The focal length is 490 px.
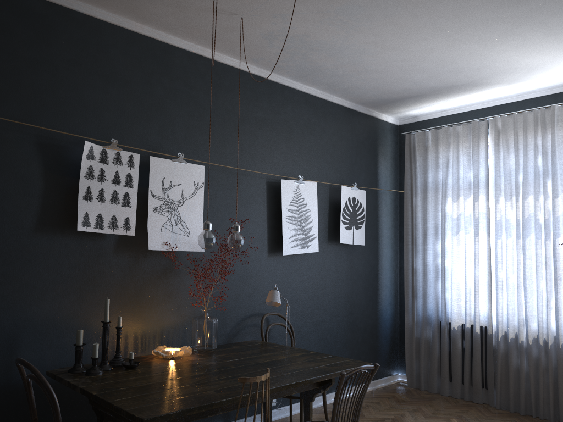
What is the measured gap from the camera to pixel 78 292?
3.07 meters

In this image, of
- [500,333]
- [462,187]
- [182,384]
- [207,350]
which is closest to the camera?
[182,384]

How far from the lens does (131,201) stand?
3237mm

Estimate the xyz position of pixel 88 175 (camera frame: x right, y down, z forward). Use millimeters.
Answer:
(-1204, -274, 3046)

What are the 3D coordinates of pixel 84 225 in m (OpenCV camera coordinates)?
(-1.21, 0.04, 3.00)

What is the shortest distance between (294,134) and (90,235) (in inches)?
83.4

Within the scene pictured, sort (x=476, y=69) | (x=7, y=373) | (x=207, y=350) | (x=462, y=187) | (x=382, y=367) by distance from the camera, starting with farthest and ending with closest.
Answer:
(x=382, y=367) > (x=462, y=187) > (x=476, y=69) > (x=207, y=350) > (x=7, y=373)

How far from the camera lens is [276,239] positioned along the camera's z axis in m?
4.28

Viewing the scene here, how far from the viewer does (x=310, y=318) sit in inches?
179

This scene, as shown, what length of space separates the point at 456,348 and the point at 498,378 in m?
0.48

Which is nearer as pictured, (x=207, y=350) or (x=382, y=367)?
(x=207, y=350)

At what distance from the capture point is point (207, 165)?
3798 mm

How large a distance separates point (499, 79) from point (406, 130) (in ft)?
4.65

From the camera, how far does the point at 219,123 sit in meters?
3.90

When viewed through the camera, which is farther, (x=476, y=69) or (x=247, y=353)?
(x=476, y=69)

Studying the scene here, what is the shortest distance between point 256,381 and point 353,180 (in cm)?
321

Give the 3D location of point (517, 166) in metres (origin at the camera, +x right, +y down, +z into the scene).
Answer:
(2.19, -0.49, 4.54)

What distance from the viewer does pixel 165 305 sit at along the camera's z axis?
3.49 metres

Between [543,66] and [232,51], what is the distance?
8.45 feet

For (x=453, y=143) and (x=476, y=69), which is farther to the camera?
(x=453, y=143)

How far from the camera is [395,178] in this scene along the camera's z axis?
566 centimetres

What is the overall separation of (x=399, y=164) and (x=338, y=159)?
110 cm

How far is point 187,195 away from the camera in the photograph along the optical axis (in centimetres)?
355
